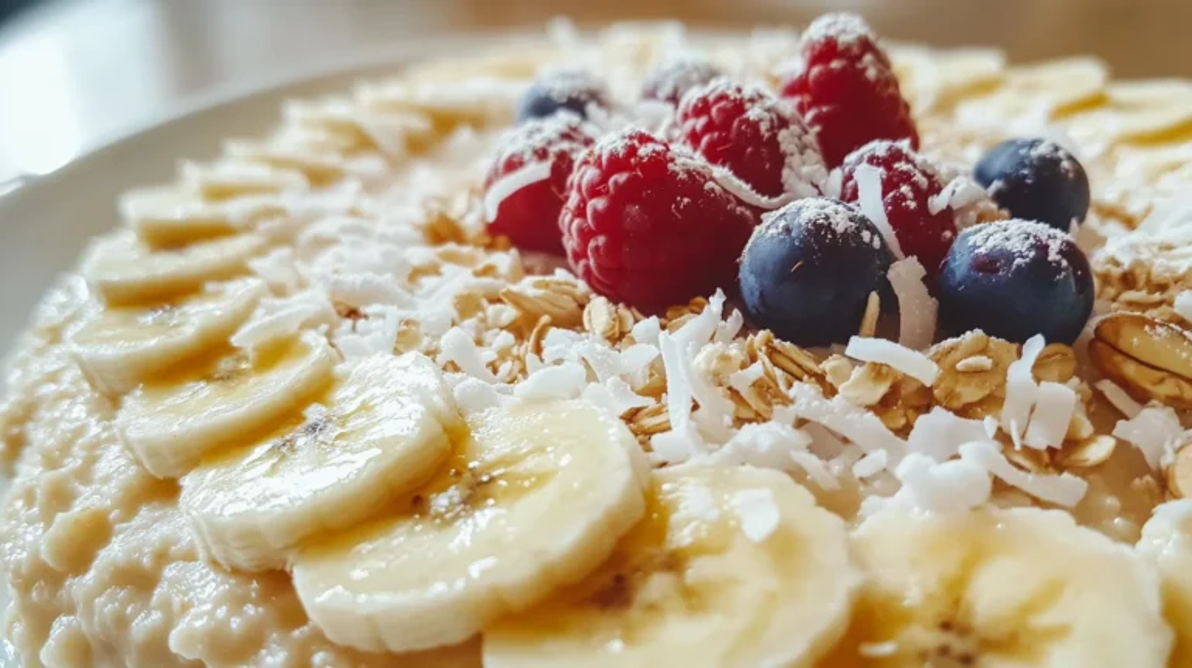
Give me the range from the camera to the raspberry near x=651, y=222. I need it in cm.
That's 16.8 centimeters.

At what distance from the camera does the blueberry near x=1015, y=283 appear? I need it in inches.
Somewhere near 6.3 inches.

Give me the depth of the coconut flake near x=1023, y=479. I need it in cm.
About 14.9 centimeters from the camera.

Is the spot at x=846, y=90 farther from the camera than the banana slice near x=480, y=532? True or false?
True

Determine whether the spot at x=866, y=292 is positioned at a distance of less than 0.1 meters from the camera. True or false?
False

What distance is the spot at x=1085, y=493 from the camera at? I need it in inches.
About 6.0 inches from the camera.

